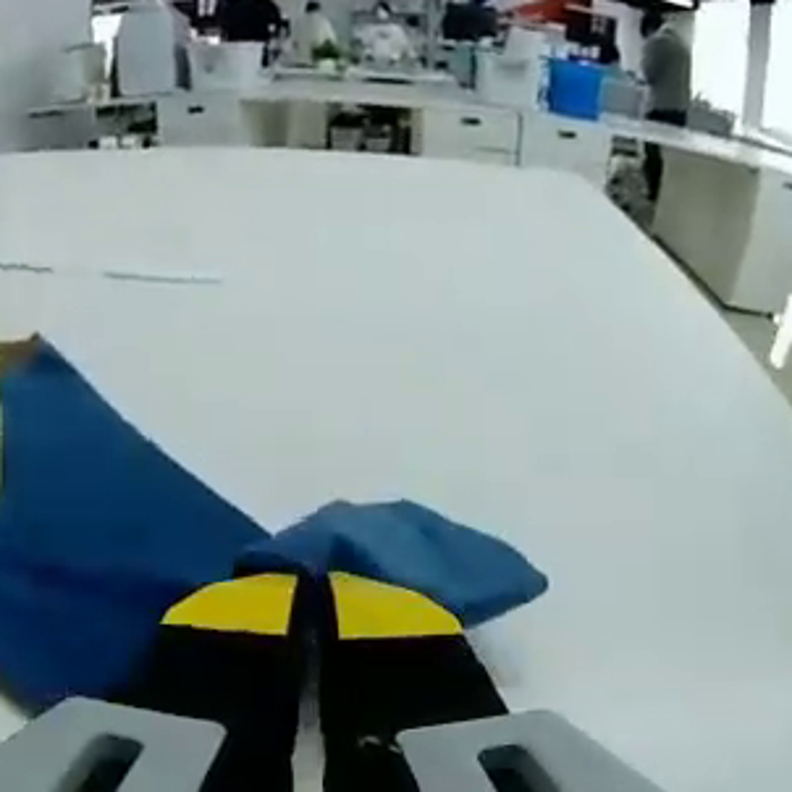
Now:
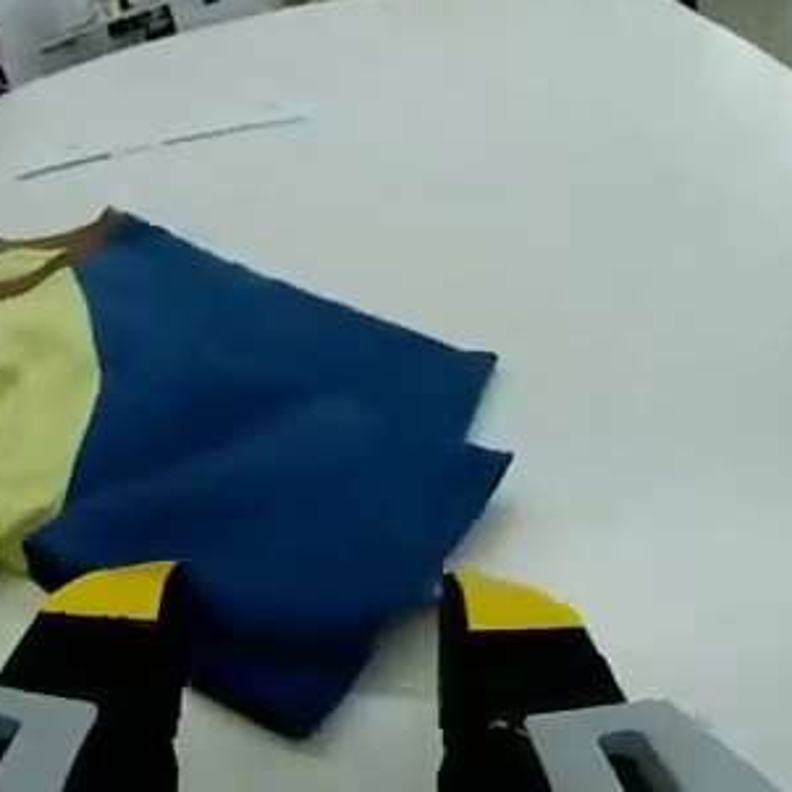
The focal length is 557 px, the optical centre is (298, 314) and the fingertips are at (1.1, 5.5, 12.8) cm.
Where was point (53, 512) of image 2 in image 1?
out of view
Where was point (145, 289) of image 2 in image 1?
[48, 420]
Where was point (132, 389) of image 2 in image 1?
[19, 505]
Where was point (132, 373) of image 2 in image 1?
[22, 491]
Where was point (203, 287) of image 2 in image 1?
[93, 431]
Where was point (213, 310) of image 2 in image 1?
[96, 455]
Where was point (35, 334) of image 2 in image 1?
out of view
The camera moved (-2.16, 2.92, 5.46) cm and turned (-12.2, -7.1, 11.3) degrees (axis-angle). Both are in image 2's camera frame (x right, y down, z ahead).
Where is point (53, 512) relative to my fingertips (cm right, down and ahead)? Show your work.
Match in image 1: out of view, so can't triangulate
Depth by eye ≈ 15.8 cm
Right of the camera ≈ -7.8 cm
Down from the camera ≈ 6.3 cm
From the fingertips = (right, down, depth) - fingertips = (-7.8, 6.3, 15.8) - (1.1, 5.5, 12.8) = (-8.9, 0.8, 3.0) cm
Between the fingers? no
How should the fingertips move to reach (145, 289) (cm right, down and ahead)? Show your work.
Match in image 1: (48, 420)
Lens distortion: too large to triangulate
Depth by eye ≈ 25.2 cm
Right of the camera ≈ -7.1 cm
Down from the camera ≈ -1.1 cm
From the fingertips = (right, down, depth) - fingertips = (-7.1, -1.1, 25.2) - (1.1, 5.5, 12.8) = (-8.2, -6.6, 12.4) cm
Between the fingers? no
